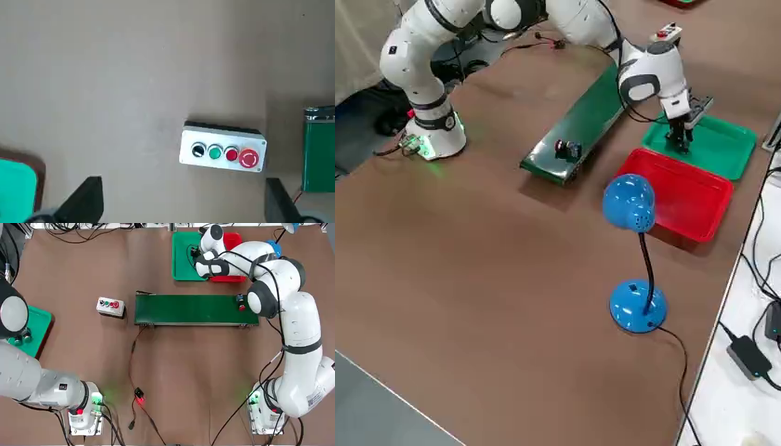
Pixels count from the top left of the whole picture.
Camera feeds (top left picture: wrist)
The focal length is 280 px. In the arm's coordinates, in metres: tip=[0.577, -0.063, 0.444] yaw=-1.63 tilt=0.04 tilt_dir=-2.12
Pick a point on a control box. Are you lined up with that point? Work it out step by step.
Control box: at (222, 148)
Going straight down, the gripper lands at: (193, 86)
Gap right in the image ≈ 0.056 m
Gap up in the image ≈ -0.116 m
Image right, in the arm's axes = (cos(yaw), sin(yaw)) = (cos(-1.63), sin(-1.63)) = (-0.059, -0.998)
Image up, in the arm's axes = (-sin(yaw), cos(yaw)) = (0.998, -0.059)
Move = gap right × image right + gap up × image up = 0.056 × (-0.059, -0.998) + (-0.116) × (0.998, -0.059) = (-0.119, -0.049) m
Goal = tip + move = (0.577, -0.063) + (-0.119, -0.049) = (0.458, -0.112) m
Distance to move = √((-0.119)² + (-0.049)²) = 0.129 m
Lined up (within 0.02 m)? 0.129 ≥ 0.02, so no
